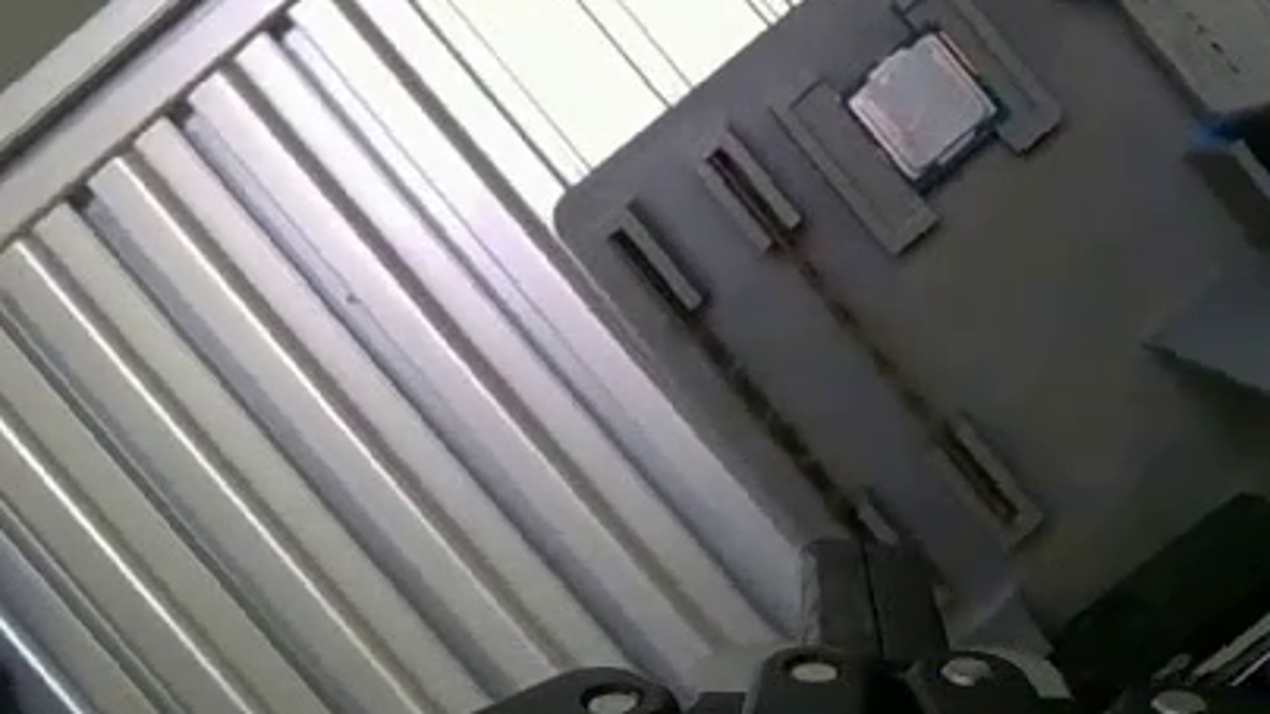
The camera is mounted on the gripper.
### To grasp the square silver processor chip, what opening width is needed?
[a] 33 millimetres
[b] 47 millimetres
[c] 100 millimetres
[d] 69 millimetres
a

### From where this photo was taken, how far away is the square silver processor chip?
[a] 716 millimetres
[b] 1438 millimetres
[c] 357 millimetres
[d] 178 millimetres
c

